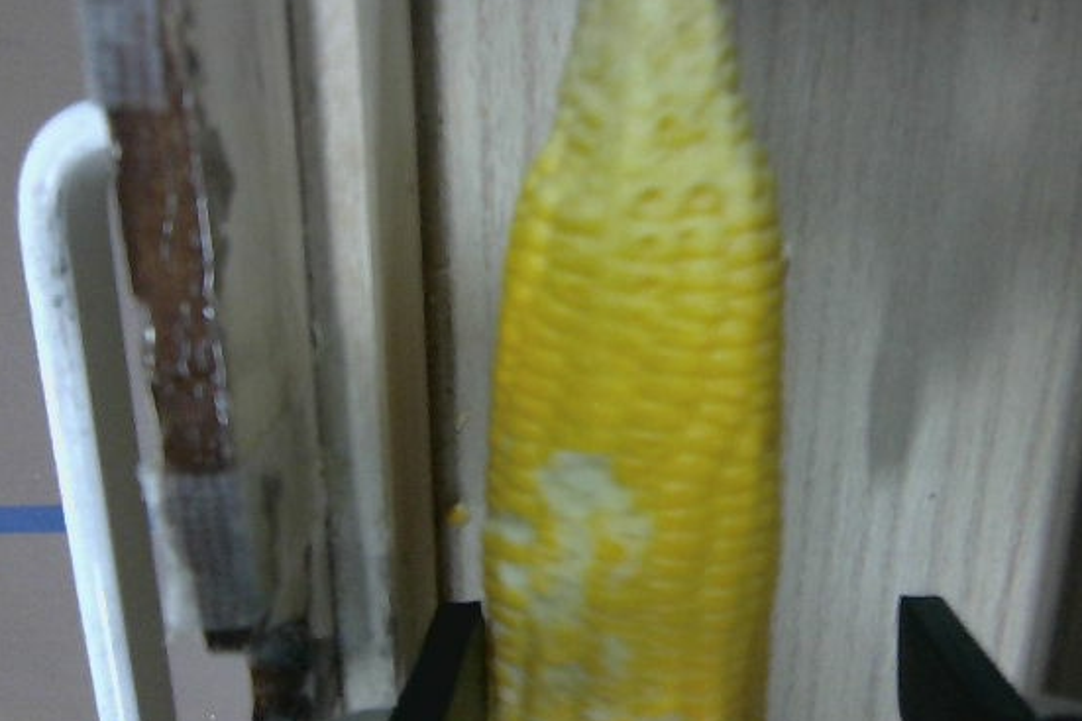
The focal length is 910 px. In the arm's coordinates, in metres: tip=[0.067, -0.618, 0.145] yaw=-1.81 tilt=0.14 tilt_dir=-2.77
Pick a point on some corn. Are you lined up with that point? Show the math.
Corn: pixel (641, 429)
Where the gripper would land: (686, 638)
Offset right in the picture ≈ -0.010 m
Offset up in the picture ≈ 0.049 m
Picture right, in the arm's axes = (cos(yaw), sin(yaw)) = (cos(-1.81), sin(-1.81)) = (-0.237, -0.972)
Picture up, in the arm's axes = (-sin(yaw), cos(yaw)) = (0.972, -0.237)
Move = offset right × picture right + offset up × picture up = -0.010 × (-0.237, -0.972) + 0.049 × (0.972, -0.237) = (0.050, -0.002) m
New position = tip + move = (0.067, -0.618) + (0.050, -0.002) = (0.117, -0.620) m
Length of the move = √(0.050² + (-0.002)²) = 0.050 m
Lined up (within 0.02 m)? 0.050 ≥ 0.02, so no
